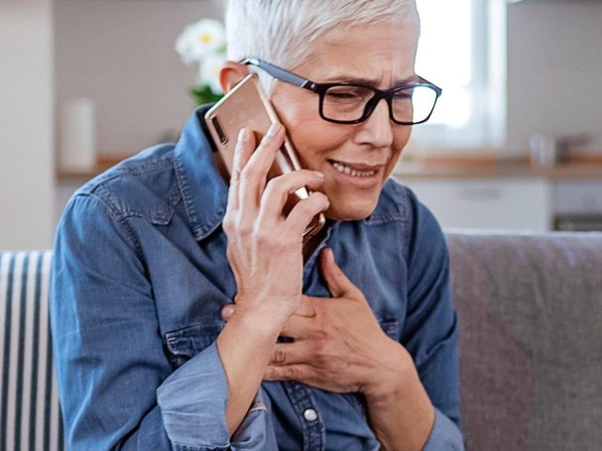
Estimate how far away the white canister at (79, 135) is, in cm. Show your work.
Opposite edges: (77, 97), (77, 174)
Physical span ≈ 29.2 cm
Span in pixels = 174 − 97 = 77 px
Focal length ≈ 1140 px
Depth = focal length × physical span / span in pixels = 1140 × 29.2 / 77 = 432.3 cm
